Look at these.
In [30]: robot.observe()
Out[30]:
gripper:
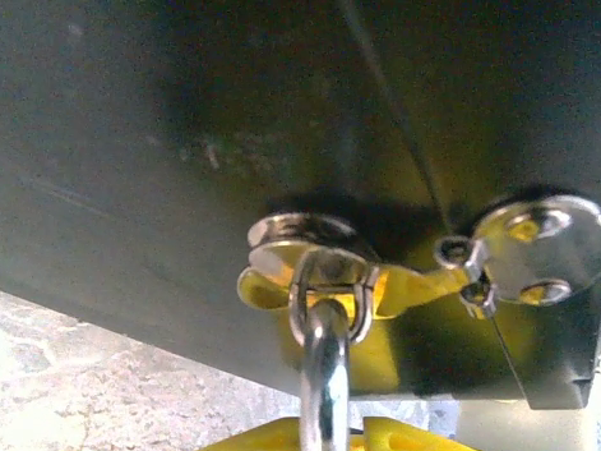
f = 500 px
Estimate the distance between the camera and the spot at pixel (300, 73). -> It's about 55 mm away.
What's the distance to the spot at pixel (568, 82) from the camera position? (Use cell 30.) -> It's about 49 mm away.
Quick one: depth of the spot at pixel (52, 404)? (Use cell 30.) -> Looks like 130 mm.
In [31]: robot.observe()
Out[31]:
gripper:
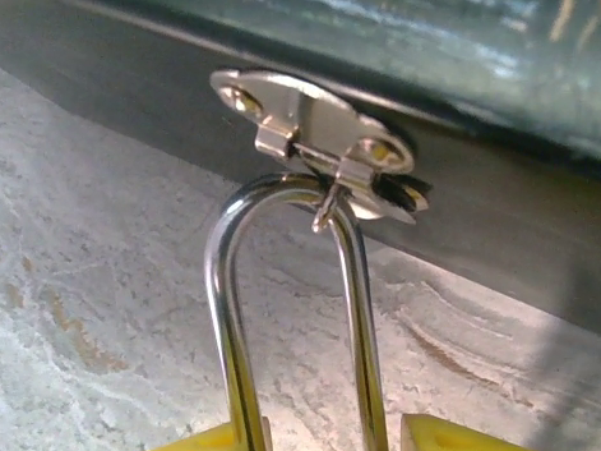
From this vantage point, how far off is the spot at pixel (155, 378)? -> Maybe 132 mm.
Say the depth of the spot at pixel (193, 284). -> The spot at pixel (193, 284) sits about 135 mm away.
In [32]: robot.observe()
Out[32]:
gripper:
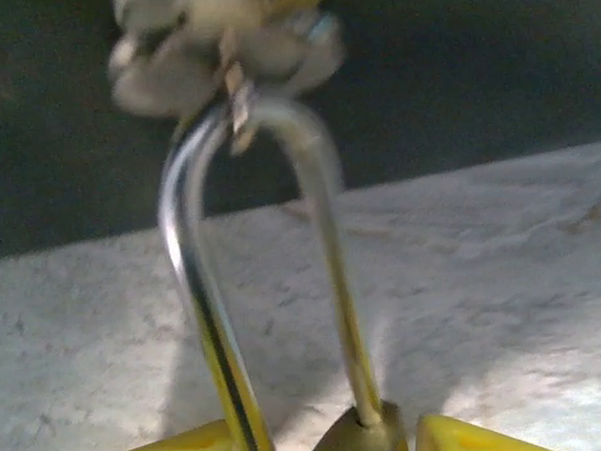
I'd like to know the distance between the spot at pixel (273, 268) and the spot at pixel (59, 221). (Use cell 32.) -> I'd say 41 mm.
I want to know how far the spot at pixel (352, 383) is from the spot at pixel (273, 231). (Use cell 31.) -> Somewhere around 44 mm.
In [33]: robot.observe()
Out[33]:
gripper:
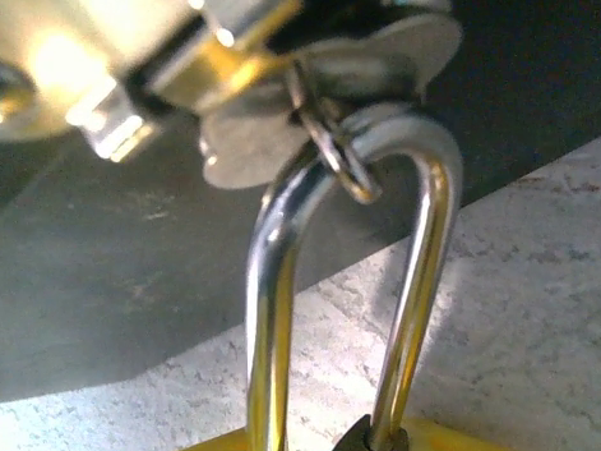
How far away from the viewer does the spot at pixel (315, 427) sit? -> It's roughly 103 mm from the lens.
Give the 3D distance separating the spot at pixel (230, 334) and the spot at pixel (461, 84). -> approx 84 mm
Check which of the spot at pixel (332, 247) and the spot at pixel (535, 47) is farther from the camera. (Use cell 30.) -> The farther one is the spot at pixel (332, 247).
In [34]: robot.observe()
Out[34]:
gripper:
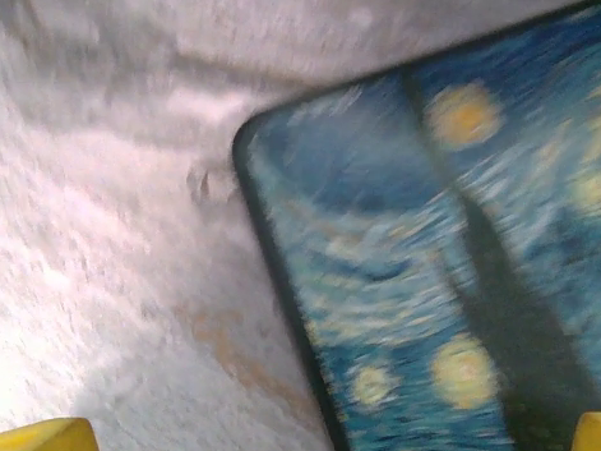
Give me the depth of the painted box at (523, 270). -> I'd say 116 mm.
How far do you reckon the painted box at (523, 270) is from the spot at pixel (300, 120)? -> It's about 66 mm.
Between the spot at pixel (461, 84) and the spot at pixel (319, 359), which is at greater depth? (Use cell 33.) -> The spot at pixel (319, 359), I'd say.
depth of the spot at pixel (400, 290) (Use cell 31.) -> It's about 121 mm away.
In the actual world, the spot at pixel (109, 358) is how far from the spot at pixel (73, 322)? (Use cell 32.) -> Roughly 10 mm.
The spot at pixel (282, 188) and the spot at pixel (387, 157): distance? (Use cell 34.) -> I'd say 27 mm.
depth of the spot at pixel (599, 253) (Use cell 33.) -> 75 mm, roughly.
